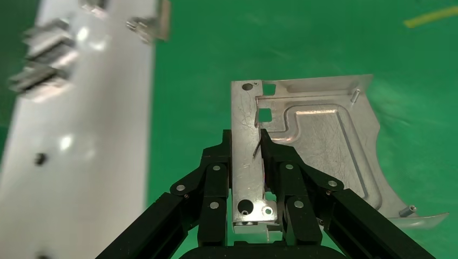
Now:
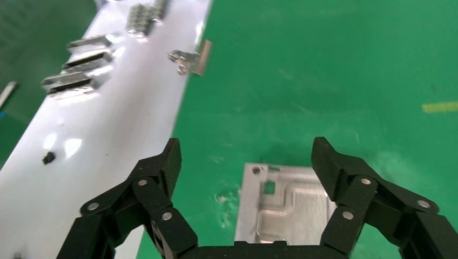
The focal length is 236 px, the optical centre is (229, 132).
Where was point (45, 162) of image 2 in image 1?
[38, 164]
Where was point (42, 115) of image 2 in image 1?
[20, 118]
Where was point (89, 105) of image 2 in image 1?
[66, 98]
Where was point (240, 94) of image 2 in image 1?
[211, 51]
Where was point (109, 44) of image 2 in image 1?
[66, 27]
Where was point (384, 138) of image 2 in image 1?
[368, 66]
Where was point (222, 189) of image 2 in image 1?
hidden
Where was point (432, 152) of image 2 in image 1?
[419, 71]
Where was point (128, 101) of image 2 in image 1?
[102, 84]
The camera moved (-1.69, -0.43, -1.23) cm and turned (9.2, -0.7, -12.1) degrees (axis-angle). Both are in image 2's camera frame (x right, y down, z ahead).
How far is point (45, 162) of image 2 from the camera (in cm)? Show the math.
In image 1: (38, 164)
Lens distortion: small
Corrected for the turn = (38, 164) rotated by (-9.2, 0.7, 12.1) degrees = (32, 161)
Shift in x = 32 − 45 = -13 px
Pixels from centre = 32 − 229 = -197 px
Depth = (focal length × move right − pixels from centre × move ahead) / shift = (236 × (-1.69) − (-197) × (-1.23)) / (-13) = (-398.84 − 242.31) / (-13) = -641.15 / (-13) = 49.3 cm
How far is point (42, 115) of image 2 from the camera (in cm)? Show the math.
In image 1: (20, 118)
Lens distortion: small
Corrected for the turn = (20, 118) rotated by (-9.2, 0.7, 12.1) degrees = (31, 113)
Shift in x = 31 − 42 = -11 px
Pixels from centre = 31 − 229 = -198 px
Depth = (focal length × move right − pixels from centre × move ahead) / shift = (236 × (-1.69) − (-198) × (-1.23)) / (-11) = (-398.84 − 243.54) / (-11) = -642.38 / (-11) = 58.4 cm
